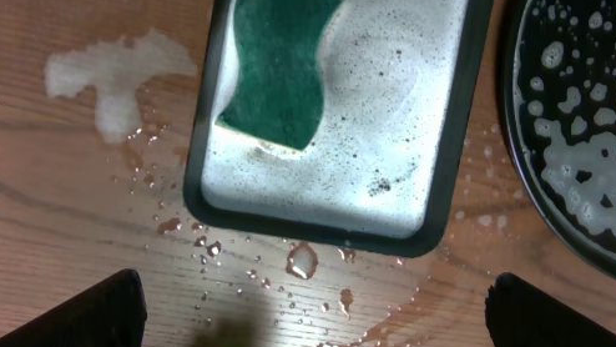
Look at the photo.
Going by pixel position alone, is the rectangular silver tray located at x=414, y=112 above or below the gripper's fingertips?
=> Above
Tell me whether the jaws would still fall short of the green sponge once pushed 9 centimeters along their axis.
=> Yes
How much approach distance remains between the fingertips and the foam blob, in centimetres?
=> About 22.7 centimeters
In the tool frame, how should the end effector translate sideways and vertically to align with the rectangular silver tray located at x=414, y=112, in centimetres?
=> 7.4 centimeters to the right / 3.9 centimeters down
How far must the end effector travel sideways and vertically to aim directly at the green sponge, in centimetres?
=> 2.3 centimeters to the left / 0.7 centimeters up
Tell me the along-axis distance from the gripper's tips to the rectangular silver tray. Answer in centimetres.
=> About 22.2 centimeters
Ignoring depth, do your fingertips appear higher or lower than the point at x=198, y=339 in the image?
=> Higher
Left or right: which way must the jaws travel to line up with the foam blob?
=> Left
